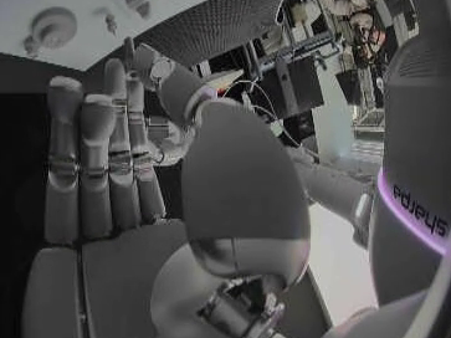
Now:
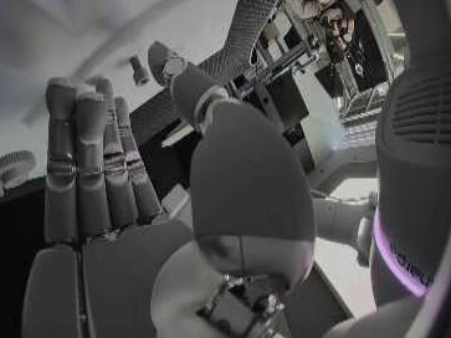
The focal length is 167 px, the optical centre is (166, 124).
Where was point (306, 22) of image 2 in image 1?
[335, 18]
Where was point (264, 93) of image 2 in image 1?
[283, 70]
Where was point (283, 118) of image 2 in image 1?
[298, 101]
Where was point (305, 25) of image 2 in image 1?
[334, 20]
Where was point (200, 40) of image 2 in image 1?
out of view
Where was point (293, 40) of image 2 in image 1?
[320, 26]
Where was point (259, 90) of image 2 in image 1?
[279, 65]
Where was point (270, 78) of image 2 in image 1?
[291, 58]
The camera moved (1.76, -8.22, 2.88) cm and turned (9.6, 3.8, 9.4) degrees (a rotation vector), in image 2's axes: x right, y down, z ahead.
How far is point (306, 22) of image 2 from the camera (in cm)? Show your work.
In image 1: (335, 18)
Lens distortion: too large to triangulate
Depth ~ 177.3 cm
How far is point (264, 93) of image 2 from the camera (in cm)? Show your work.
In image 1: (283, 70)
Lens distortion: too large to triangulate
Depth ~ 107.3 cm
